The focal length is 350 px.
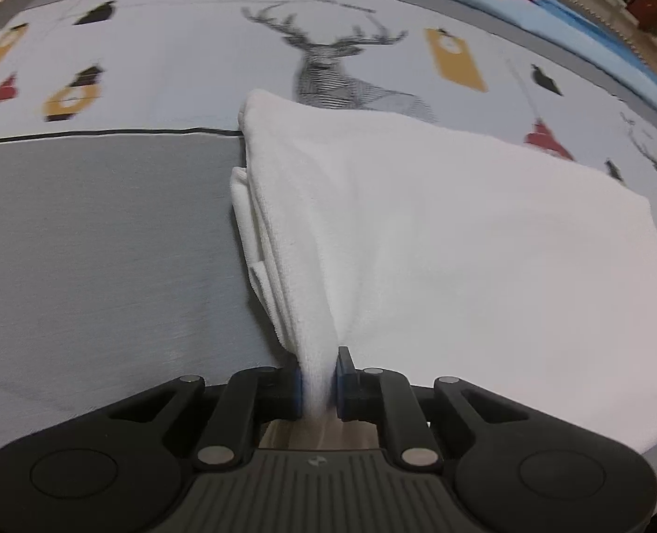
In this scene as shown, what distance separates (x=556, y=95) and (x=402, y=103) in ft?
0.934

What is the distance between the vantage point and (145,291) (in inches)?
7.18

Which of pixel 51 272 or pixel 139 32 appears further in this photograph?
pixel 139 32

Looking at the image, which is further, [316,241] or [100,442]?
[316,241]

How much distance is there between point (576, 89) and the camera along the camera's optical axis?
39.8 cm

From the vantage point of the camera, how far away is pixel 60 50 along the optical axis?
250mm

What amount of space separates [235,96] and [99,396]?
0.237 m

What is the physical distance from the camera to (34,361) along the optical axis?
5.93 inches

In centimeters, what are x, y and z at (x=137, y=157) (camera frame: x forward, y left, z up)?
(21.4, 13.6, 7.9)

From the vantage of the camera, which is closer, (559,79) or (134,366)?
(134,366)

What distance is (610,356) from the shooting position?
0.205 m

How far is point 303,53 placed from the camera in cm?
28.7

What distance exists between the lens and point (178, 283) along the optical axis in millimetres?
188

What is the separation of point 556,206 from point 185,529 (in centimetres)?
30.1

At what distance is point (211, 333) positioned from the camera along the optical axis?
181 mm

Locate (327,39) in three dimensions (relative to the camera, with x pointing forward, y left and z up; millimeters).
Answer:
(303, 0, 233)

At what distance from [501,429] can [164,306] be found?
0.176 metres
